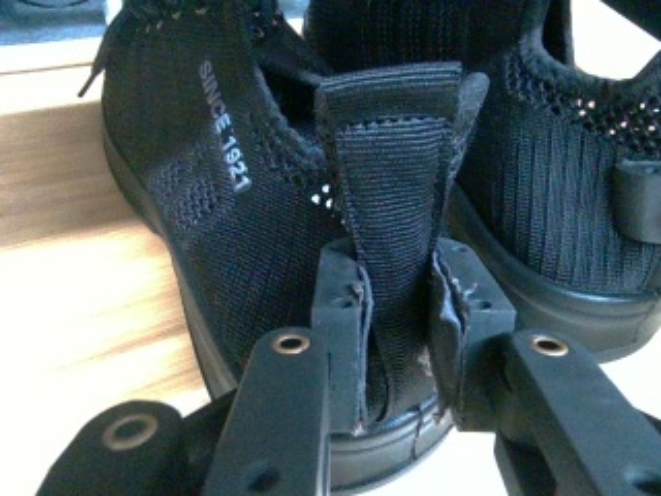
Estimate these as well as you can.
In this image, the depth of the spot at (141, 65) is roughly 0.17 metres.
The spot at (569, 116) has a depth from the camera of 0.14 metres.
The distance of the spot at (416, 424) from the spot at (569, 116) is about 0.11 metres.
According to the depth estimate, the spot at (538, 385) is 0.06 metres from the camera.
